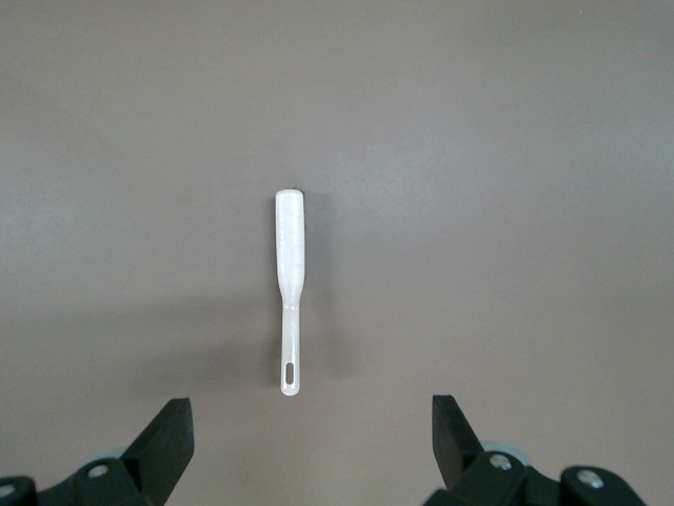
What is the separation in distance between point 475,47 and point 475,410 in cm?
55.4

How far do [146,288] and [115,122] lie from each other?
244 millimetres

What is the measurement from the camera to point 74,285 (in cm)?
59.5

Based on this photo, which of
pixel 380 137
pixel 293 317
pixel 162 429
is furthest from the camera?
pixel 380 137

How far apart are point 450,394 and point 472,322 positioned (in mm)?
119

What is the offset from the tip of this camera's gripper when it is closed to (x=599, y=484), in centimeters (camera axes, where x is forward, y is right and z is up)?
(-6.8, 7.2, 0.5)

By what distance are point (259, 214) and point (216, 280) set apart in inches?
4.64

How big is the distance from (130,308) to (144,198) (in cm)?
16.4

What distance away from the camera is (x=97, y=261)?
1.952 ft

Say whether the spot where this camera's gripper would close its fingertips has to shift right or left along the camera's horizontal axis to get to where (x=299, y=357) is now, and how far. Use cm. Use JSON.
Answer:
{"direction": "left", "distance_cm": 4.9}

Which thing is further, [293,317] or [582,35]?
[582,35]

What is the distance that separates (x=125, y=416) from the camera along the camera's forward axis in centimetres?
60.9

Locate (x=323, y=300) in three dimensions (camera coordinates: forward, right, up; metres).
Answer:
(0.616, -0.024, -0.070)

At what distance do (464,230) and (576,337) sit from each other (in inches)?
9.83

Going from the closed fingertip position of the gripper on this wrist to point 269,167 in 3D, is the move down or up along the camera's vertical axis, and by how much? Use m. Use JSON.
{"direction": "up", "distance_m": 0.188}

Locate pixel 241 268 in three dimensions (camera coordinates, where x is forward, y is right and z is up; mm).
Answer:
(607, -146, -20)

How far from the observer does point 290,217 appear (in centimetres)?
55.7

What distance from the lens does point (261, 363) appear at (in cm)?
61.6

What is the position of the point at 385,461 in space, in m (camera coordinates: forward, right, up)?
(0.634, 0.072, -0.323)

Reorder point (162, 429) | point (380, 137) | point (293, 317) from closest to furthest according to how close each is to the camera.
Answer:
point (162, 429), point (293, 317), point (380, 137)

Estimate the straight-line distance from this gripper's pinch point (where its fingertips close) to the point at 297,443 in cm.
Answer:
51.9

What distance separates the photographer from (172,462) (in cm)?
13.0

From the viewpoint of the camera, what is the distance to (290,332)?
56.0 cm

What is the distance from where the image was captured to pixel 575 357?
640 mm

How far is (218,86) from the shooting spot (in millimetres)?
588

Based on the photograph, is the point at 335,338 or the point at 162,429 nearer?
the point at 162,429

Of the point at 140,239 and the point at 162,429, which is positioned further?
the point at 140,239
